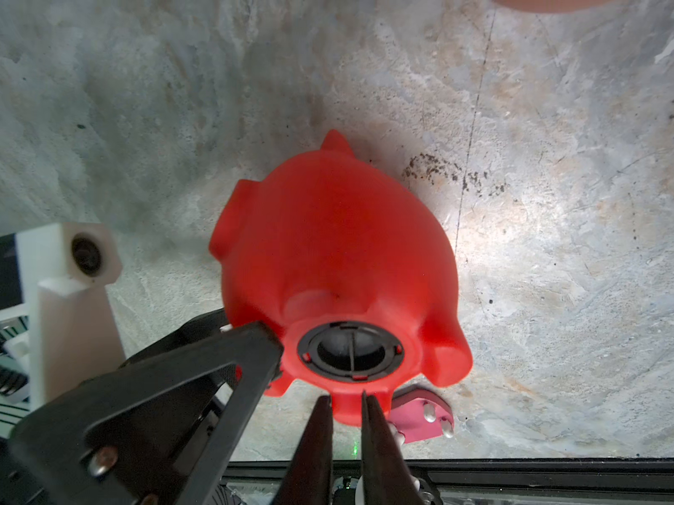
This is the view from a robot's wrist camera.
The surface at (x=480, y=183) is further than the black plug seen at (x=351, y=349) by how much (centimeters)? 4.0
The surface at (x=584, y=426) is further than the table seen at (x=585, y=219) by how much (centimeters)? 7.2
The surface at (x=29, y=134) is further than the surface at (x=137, y=372) by how much (centimeters)? 13.3
The surface at (x=449, y=464) is further than the surface at (x=85, y=299) by how much (centimeters)? 16.0
What's the range from the camera to the surface at (x=137, y=372) (centimeters)? 9.9
